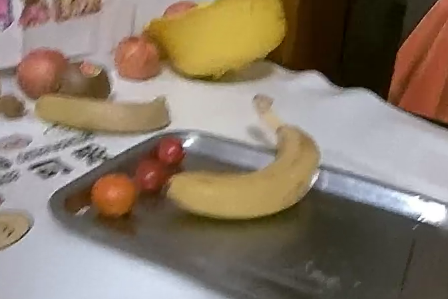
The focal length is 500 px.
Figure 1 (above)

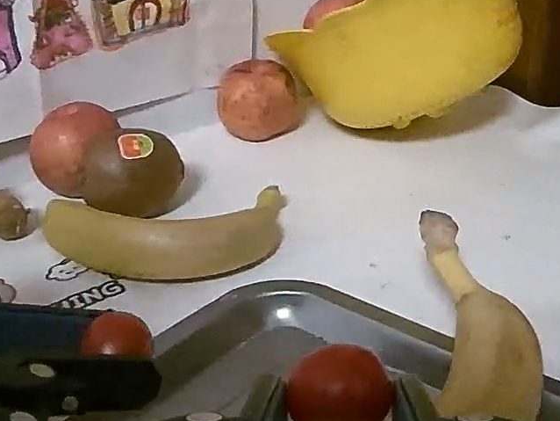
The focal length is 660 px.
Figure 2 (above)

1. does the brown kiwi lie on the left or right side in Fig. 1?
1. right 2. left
2.
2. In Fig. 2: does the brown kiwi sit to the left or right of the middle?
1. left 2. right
1.
